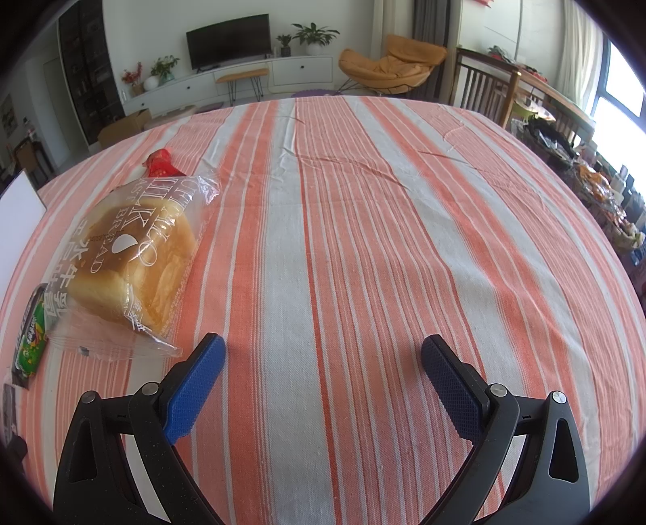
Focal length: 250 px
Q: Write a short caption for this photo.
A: Gripper over a striped tablecloth with bagged bread
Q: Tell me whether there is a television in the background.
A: Yes, there is.
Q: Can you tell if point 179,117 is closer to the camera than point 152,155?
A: No.
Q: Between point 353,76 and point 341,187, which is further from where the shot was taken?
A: Point 353,76.
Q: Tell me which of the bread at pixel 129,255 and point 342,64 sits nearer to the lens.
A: The bread at pixel 129,255.
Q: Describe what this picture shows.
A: A two-fingered black gripper with blue pads reaches over a table with a striped orange and white cloth, where bread sits in a clear bag, with a living room behind it.
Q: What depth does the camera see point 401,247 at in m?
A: About 0.145 m.
